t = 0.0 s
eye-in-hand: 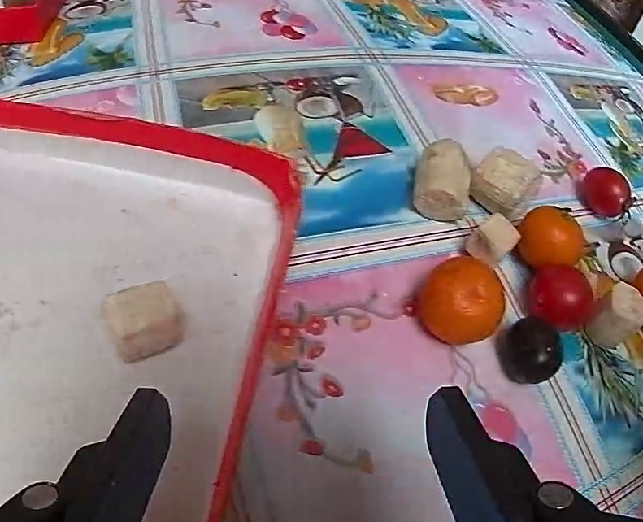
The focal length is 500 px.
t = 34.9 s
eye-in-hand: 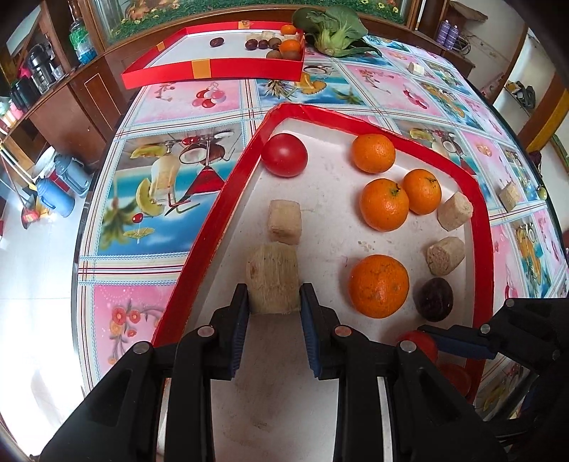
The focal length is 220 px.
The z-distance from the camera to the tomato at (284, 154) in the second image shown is 0.14m.
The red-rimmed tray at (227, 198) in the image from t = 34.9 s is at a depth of 0.13m.
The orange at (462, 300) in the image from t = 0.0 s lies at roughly 0.19m from the camera.
